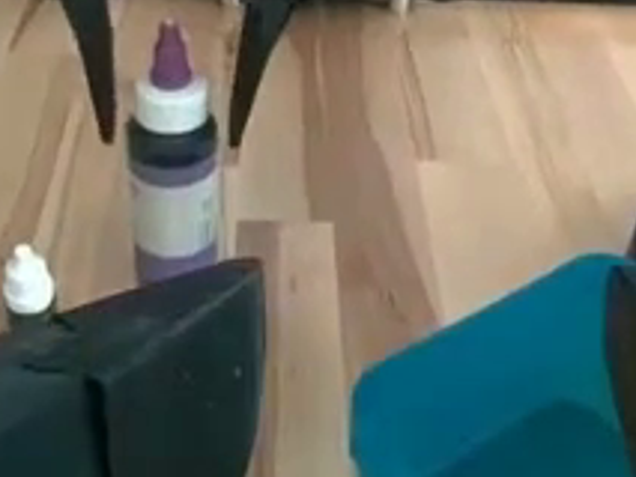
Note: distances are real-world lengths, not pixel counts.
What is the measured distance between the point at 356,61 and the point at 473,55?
0.070 meters

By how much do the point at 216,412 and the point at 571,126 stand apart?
1.500ft

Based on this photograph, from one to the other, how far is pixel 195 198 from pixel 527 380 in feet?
0.458

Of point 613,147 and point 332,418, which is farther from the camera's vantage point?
point 613,147

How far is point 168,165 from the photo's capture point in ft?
1.183

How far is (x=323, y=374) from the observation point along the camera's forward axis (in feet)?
1.244

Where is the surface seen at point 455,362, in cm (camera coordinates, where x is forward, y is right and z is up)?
(31.6, 4.4, -3.9)

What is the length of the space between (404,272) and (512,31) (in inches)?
9.03

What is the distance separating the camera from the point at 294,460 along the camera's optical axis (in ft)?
1.143

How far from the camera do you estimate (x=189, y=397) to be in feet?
0.263

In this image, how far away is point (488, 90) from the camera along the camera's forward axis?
53.2cm

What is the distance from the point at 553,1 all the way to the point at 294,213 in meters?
0.273

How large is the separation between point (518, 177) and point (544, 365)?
0.145m

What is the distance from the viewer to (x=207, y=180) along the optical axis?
373 mm

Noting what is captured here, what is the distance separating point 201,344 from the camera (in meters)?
0.086

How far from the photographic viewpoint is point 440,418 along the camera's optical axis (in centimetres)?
32.9

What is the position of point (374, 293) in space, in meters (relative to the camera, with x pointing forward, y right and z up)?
(0.413, 0.024, -0.022)

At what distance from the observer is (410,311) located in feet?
1.333

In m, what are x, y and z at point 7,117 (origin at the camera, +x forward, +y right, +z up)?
(0.488, -0.154, 0.061)
